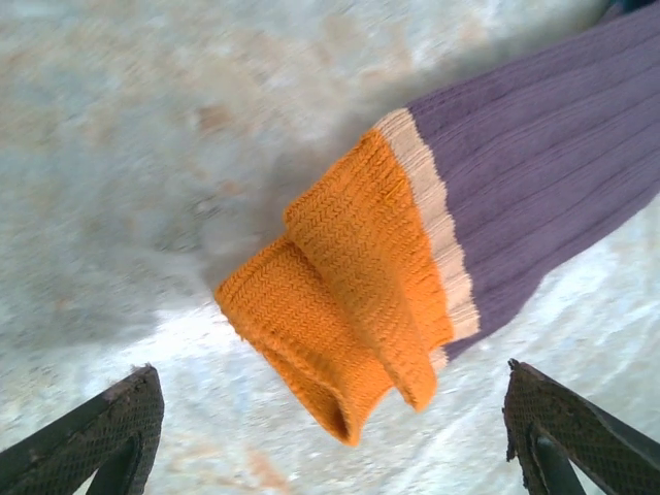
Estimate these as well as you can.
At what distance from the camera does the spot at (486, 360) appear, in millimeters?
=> 179 mm
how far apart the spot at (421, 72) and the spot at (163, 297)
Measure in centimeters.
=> 10.4 cm
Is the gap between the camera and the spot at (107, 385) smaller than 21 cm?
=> yes
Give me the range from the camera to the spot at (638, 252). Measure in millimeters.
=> 204 mm
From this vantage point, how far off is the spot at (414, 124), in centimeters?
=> 12.1 cm
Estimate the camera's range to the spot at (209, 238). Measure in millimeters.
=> 115 mm
